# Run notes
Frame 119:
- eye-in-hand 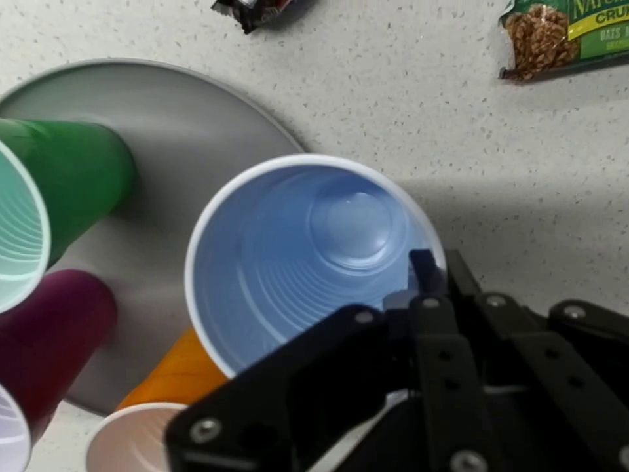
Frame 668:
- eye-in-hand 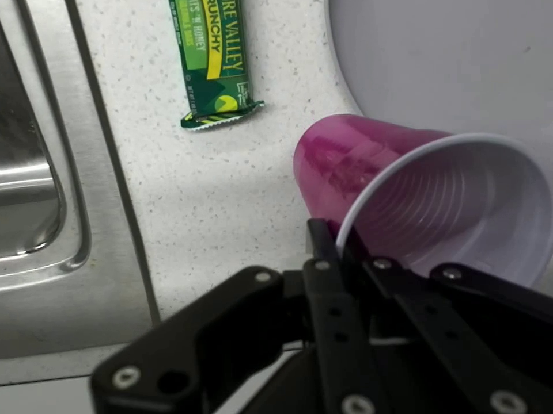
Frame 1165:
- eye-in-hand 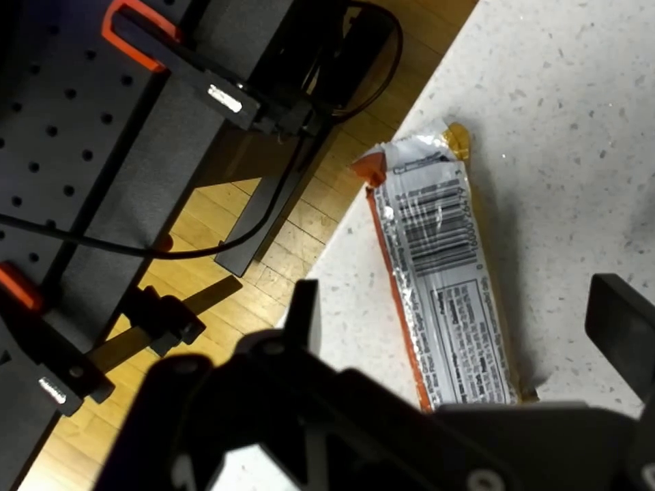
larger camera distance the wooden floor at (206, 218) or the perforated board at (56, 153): The wooden floor
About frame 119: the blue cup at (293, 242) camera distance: 24.4 cm
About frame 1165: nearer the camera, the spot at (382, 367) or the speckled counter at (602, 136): The speckled counter at (602, 136)
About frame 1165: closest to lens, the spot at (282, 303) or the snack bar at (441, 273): The snack bar at (441, 273)
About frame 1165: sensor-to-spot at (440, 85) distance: 19.5 cm
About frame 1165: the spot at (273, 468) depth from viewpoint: 24.0 cm
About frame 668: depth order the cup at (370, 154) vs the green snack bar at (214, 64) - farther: The green snack bar
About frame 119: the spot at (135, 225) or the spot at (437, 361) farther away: The spot at (135, 225)
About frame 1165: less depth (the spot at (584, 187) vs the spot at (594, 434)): The spot at (594, 434)
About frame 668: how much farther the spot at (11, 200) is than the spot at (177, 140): 9.8 cm
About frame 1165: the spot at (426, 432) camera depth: 8.0 cm
